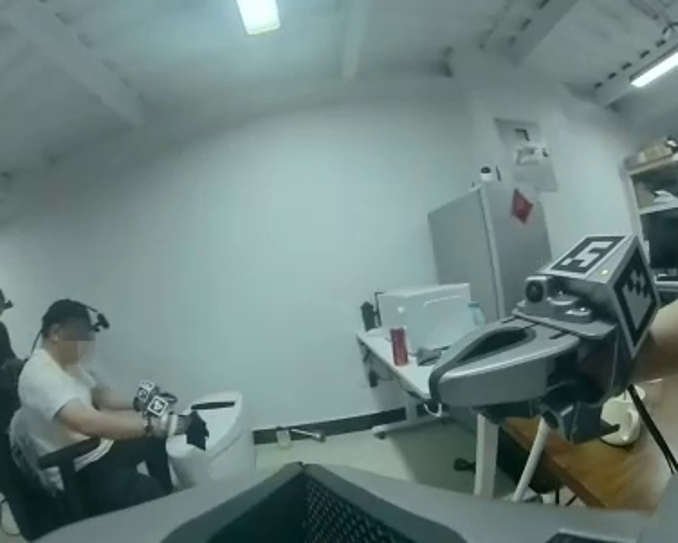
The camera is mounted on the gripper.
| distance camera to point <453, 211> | 166 cm. |
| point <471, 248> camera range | 155 cm. |
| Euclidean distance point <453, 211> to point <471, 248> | 26 cm. |
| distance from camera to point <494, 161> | 196 cm. |
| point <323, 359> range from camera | 185 cm. |
